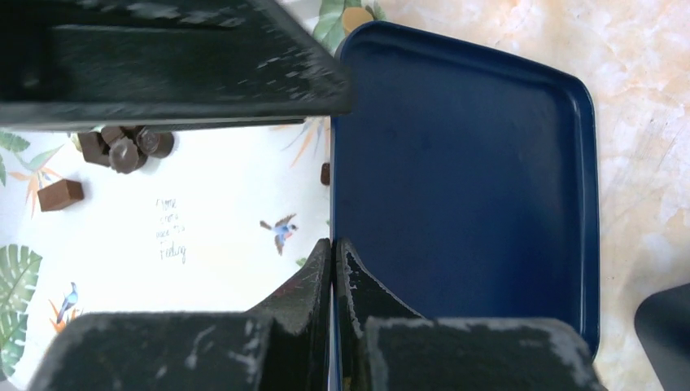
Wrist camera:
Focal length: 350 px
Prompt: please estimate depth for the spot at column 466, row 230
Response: That's 18.7 centimeters.

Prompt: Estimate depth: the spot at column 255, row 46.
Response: That's 9.1 centimeters.

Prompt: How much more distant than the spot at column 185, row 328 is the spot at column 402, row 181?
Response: 13.9 centimeters.

